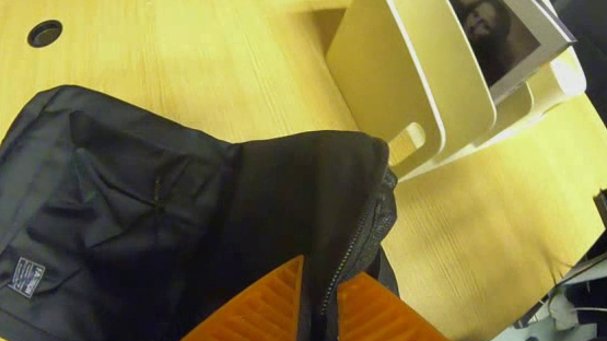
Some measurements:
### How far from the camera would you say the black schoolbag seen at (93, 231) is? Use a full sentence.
Along the camera's viewing axis, the black schoolbag seen at (93, 231) is 26.9 cm out.

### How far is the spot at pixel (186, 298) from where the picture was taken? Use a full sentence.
The picture puts the spot at pixel (186, 298) at a depth of 28.6 cm.

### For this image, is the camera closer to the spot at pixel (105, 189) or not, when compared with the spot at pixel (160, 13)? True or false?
True

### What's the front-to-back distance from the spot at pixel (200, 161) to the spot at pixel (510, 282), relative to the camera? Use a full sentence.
Subtracting the depth of the spot at pixel (200, 161) from that of the spot at pixel (510, 282) gives 11.1 cm.

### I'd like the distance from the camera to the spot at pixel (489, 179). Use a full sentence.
Measured from the camera, the spot at pixel (489, 179) is 47.7 cm away.

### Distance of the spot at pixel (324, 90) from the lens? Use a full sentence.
In camera coordinates, the spot at pixel (324, 90) has a depth of 44.4 cm.

